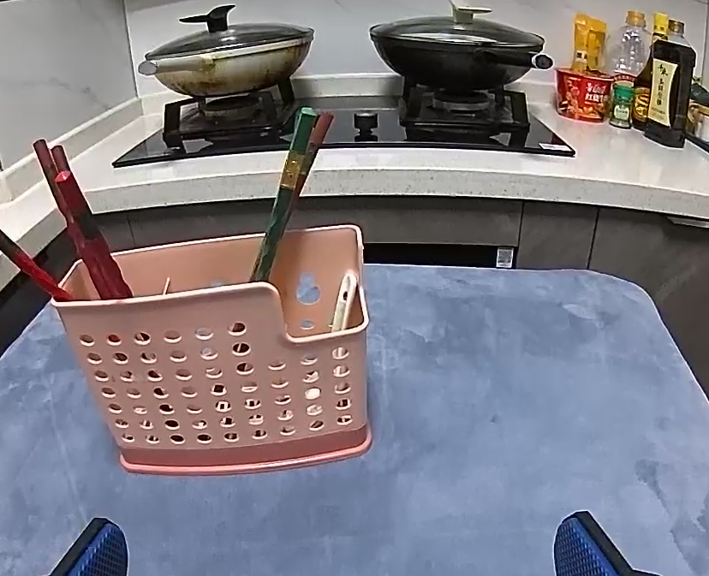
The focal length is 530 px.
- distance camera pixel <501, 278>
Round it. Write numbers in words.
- fifty-six centimetres
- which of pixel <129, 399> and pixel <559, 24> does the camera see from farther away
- pixel <559, 24>
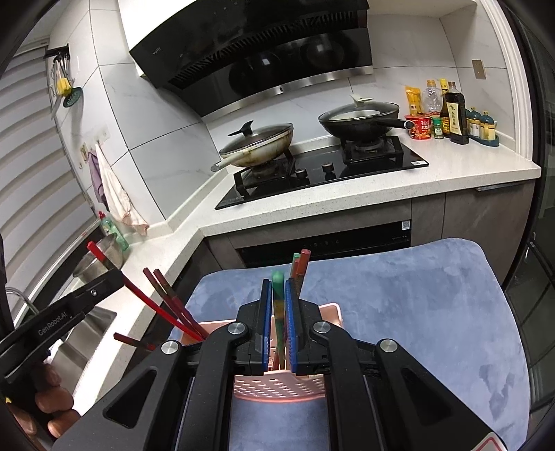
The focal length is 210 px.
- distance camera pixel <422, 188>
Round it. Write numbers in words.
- forty-eight centimetres
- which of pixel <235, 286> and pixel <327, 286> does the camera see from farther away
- pixel <235, 286>
